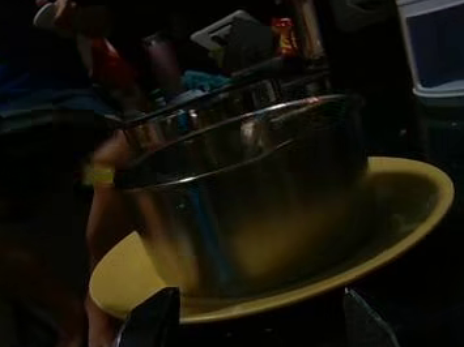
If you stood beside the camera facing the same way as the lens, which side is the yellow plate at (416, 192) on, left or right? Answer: right
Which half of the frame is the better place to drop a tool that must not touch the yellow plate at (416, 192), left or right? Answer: left
